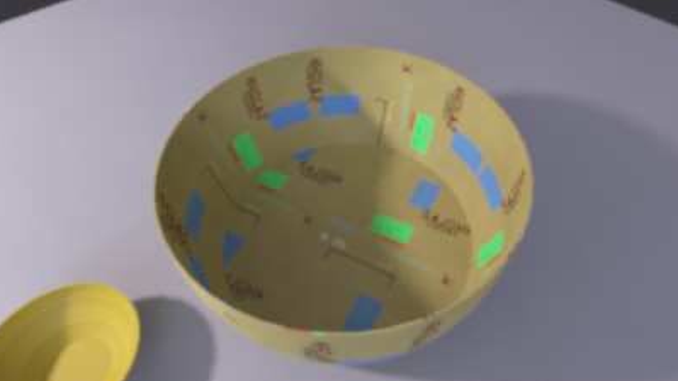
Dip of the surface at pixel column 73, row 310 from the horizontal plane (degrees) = 45
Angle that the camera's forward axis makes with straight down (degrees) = 38
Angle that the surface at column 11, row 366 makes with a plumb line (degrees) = 47
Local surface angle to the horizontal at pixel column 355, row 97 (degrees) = 79
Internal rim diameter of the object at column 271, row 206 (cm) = 20.6
